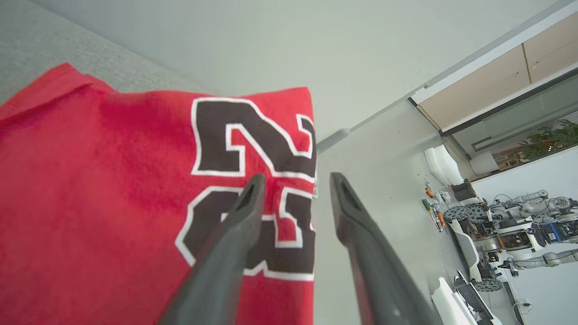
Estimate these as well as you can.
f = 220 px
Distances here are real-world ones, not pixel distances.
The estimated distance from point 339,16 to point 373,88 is 23.5 cm.
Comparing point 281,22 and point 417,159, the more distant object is point 417,159.
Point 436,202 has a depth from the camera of 204.4 cm.
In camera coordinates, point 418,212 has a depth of 172.8 cm.
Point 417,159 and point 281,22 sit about 226.6 cm from each other.
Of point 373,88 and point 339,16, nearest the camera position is point 339,16.
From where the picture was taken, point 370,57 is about 53.8 cm away.
